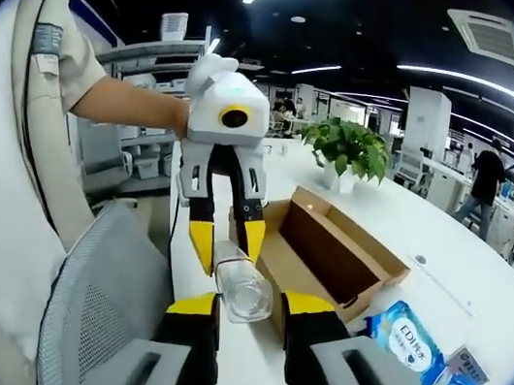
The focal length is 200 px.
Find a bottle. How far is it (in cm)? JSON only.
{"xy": [245, 290], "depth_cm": 10.8}
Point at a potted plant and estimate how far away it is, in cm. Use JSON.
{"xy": [347, 144], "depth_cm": 64.6}
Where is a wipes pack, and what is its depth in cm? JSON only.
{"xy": [397, 329], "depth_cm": 21.0}
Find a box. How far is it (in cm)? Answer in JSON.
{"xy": [319, 253], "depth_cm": 38.8}
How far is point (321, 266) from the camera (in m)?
0.38
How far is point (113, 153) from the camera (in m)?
1.76
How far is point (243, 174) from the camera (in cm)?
20.4
